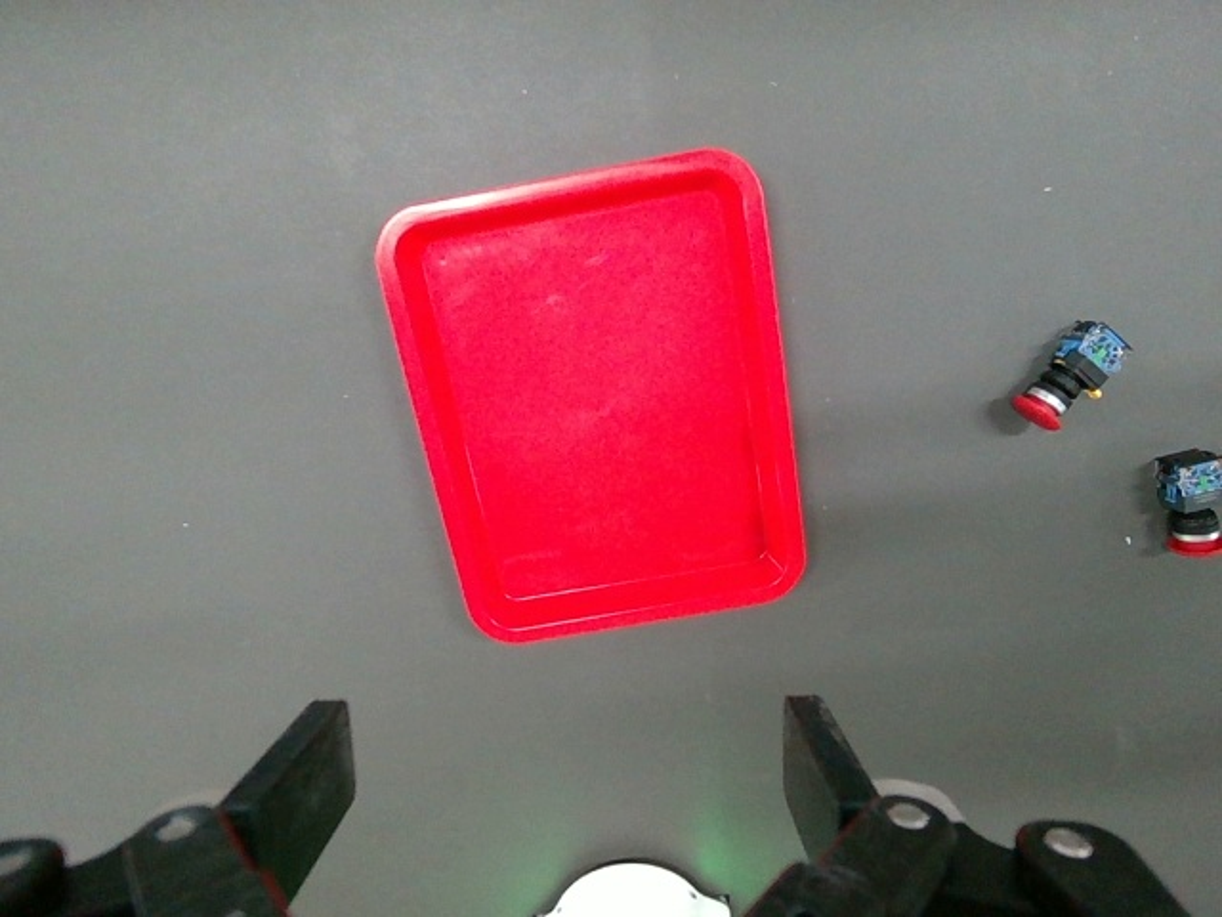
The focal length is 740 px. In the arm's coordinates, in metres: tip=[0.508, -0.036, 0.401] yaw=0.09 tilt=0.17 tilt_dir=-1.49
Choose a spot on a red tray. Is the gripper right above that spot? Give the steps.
Red tray: pixel (592, 392)
Going straight down, the gripper lands at: (603, 410)
Error right in the image ≈ -0.007 m
Error up in the image ≈ 0.014 m
Image right, in the arm's axes = (cos(yaw), sin(yaw)) = (cos(0.09), sin(0.09)) = (0.996, 0.090)
Image up, in the arm's axes = (-sin(yaw), cos(yaw)) = (-0.090, 0.996)
Move = error right · image right + error up · image up = -0.007 · (0.996, 0.090) + 0.014 · (-0.090, 0.996) = (-0.008, 0.013) m
Target = tip + move = (0.508, -0.036) + (-0.008, 0.013) = (0.500, -0.023) m
Distance to move = √((-0.008)² + 0.013²) = 0.015 m
Lined up (within 0.02 m)? 0.015 < 0.02, so yes
